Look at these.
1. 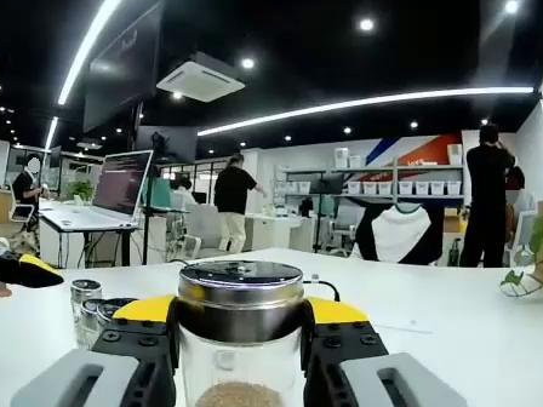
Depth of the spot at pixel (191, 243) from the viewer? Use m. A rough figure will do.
about 2.4 meters
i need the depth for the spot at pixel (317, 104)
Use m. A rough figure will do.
about 4.3 meters
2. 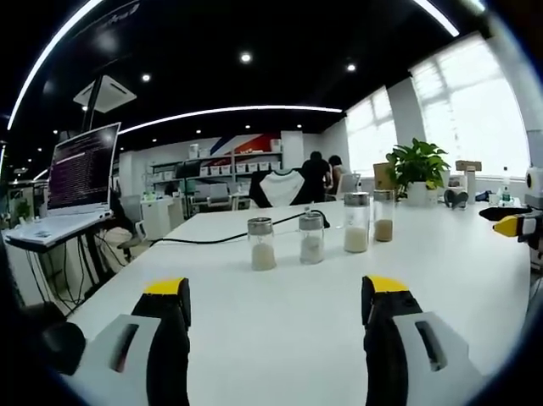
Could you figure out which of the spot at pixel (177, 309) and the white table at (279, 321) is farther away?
the white table at (279, 321)
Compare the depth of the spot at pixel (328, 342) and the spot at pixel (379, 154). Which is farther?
the spot at pixel (379, 154)
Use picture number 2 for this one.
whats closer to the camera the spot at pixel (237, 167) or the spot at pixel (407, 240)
the spot at pixel (407, 240)
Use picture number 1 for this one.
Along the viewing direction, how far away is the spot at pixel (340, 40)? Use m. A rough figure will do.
about 2.6 meters
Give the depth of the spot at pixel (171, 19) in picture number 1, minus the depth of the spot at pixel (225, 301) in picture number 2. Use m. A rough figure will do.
1.9 meters
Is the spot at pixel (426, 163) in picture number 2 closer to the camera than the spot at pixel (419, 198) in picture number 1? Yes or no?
yes
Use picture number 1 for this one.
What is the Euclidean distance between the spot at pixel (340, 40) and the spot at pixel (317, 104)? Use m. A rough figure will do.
about 1.7 meters
